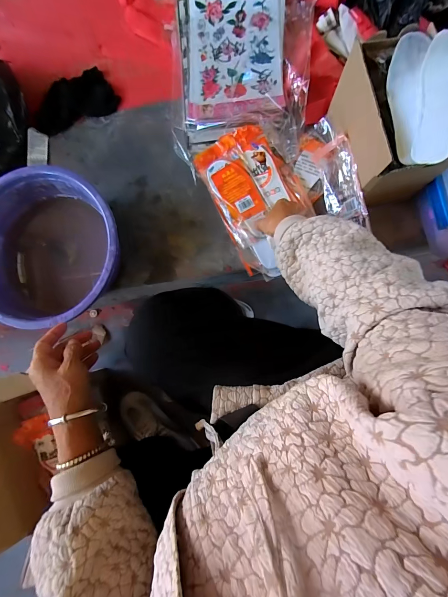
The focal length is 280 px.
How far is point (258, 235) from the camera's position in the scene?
1.843 feet

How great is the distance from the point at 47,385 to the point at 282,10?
2.564 ft

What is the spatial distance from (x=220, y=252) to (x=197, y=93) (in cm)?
32.5

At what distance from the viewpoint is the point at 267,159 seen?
1.868ft

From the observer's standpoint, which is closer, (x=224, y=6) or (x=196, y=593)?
(x=196, y=593)

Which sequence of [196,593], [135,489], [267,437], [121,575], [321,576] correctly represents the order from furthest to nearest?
[135,489] → [121,575] → [267,437] → [196,593] → [321,576]

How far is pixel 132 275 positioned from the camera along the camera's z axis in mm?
601

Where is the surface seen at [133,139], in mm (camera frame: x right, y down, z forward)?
(-201, -351, 623)

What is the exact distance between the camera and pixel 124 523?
0.909 feet

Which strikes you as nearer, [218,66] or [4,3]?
[218,66]

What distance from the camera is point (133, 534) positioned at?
28.5 centimetres

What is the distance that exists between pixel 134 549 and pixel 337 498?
24.4 cm

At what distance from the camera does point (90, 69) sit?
62.9cm

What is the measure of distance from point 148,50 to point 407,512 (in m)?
0.857

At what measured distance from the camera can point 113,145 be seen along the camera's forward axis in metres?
0.626

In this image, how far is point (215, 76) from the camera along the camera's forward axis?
573 millimetres

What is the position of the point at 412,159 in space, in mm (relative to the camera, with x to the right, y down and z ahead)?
(268, -198, 401)

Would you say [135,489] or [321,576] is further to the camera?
[135,489]

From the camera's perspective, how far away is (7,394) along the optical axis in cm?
62.2

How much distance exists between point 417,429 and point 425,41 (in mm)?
539

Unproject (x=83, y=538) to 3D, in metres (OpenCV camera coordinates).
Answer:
(-0.125, 0.213, 0.250)

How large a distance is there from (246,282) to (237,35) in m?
0.515

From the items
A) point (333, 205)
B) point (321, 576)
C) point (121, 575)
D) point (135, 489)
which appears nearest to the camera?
point (321, 576)
